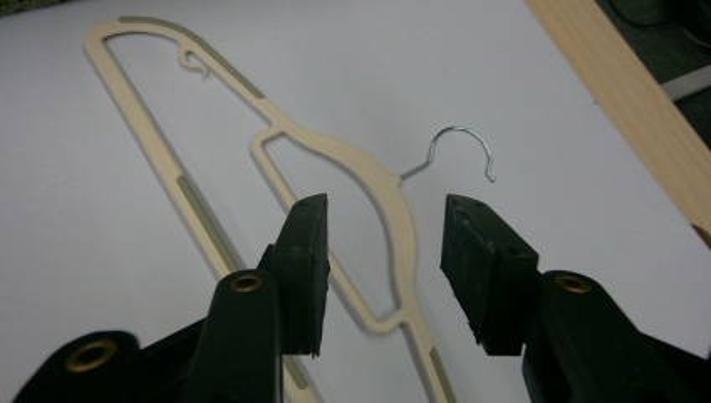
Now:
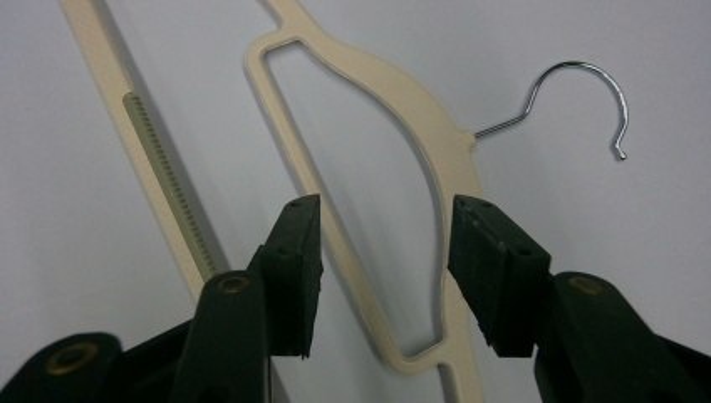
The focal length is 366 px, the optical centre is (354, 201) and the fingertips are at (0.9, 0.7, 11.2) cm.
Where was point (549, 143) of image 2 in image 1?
[447, 176]
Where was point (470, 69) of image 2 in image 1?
[391, 138]
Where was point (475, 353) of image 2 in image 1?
[424, 313]
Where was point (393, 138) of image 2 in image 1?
[350, 185]
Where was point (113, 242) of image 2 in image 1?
[174, 274]
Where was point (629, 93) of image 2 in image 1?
[490, 141]
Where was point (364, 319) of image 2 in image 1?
[346, 298]
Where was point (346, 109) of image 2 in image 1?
[318, 171]
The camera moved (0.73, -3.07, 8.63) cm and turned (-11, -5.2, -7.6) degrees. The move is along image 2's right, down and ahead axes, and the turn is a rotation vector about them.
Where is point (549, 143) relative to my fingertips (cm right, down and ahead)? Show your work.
In image 1: (447, 176)
Lens distortion: small
With the camera's turn undone = (447, 176) rotated by (11, 5.2, 7.6) degrees = (494, 118)
Parallax in x = 494 - 549 = -55 px
Pixels from centre = 494 - 354 = 140 px
Depth = (focal length * move right - pixels from centre * move ahead) / parallax = (366 * 0.73 - 140 * 8.63) / (-55) = (267.18 - 1208.2) / (-55) = -941.02 / (-55) = 17.1 cm
Right of the camera = (x - centre x) * depth / focal length = (549 - 354) * 17.1 / 366 = 9.1 cm
Down from the camera = (y - centre y) * depth / focal length = (143 - 201) * 17.1 / 366 = -2.7 cm
From the fingertips = (right, down, depth) - fingertips = (9.1, -2.7, 17.1) - (0.9, 0.7, 11.2) = (8.2, -3.4, 5.9) cm
Between the fingers? no
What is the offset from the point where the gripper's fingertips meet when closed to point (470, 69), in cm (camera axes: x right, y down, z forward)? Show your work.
In image 1: (391, 138)
Lens distortion: small
With the camera's turn undone = (391, 138) rotated by (11, 5.2, 7.6) degrees = (441, 69)
Parallax in x = 441 - 470 = -29 px
Pixels from centre = 441 - 354 = 87 px
Depth = (focal length * move right - pixels from centre * move ahead) / parallax = (366 * 0.73 - 87 * 8.63) / (-29) = (267.18 - 750.81) / (-29) = -483.63 / (-29) = 16.7 cm
Right of the camera = (x - centre x) * depth / focal length = (470 - 354) * 16.7 / 366 = 5.3 cm
Down from the camera = (y - centre y) * depth / focal length = (69 - 201) * 16.7 / 366 = -6.0 cm
From the fingertips = (right, down, depth) - fingertips = (5.3, -6.0, 16.7) - (0.9, 0.7, 11.2) = (4.4, -6.7, 5.5) cm
Between the fingers? no
